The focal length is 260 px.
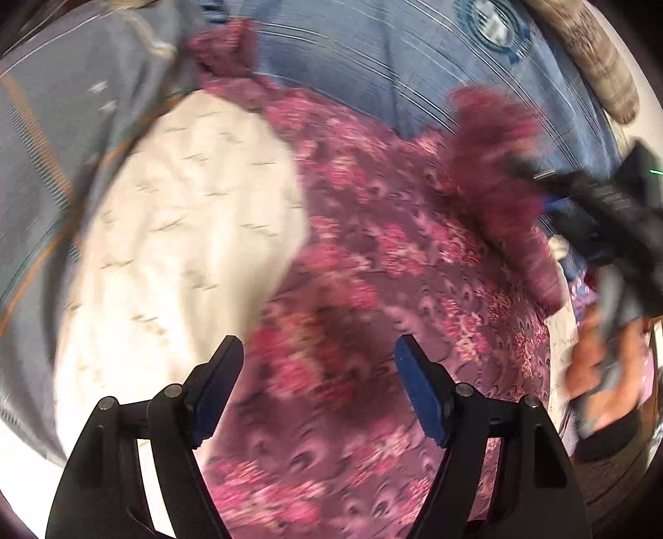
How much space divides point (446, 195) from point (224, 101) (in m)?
0.275

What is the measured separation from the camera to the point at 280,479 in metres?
0.113

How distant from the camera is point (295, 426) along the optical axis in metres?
0.128

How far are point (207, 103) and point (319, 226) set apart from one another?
0.194m

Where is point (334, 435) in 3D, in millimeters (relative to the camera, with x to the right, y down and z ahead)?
(8, 97, 131)

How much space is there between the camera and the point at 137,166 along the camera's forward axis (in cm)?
16.4

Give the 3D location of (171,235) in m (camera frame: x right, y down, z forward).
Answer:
(-0.102, -0.025, 0.152)

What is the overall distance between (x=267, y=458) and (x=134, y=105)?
302 millimetres

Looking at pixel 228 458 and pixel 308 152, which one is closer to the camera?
pixel 228 458

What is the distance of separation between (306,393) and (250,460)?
0.054 meters

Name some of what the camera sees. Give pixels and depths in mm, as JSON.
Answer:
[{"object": "blue bedsheet", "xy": [352, 54], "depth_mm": 264}, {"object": "cream cloth", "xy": [187, 216], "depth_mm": 162}]

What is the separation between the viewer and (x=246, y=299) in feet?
0.502

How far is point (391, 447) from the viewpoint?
0.457ft

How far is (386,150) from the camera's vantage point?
25.6 centimetres

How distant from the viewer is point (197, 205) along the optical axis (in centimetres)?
16.8

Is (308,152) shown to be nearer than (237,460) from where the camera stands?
No

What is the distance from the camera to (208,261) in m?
0.154

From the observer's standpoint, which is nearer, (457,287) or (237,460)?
(237,460)
